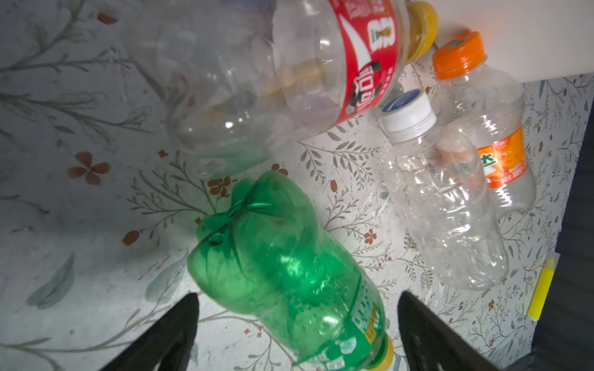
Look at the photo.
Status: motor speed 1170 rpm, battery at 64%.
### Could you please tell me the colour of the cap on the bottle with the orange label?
Orange.

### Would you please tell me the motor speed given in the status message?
The motor speed is 1170 rpm.

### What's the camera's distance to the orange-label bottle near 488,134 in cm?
approx. 15.7 cm

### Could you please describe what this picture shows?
Several empty plastic bottles, one of them green and the others clear, are lying on a pale surface with a floral pattern.

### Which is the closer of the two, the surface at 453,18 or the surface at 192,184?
the surface at 192,184

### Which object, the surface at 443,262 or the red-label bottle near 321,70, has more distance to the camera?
the surface at 443,262

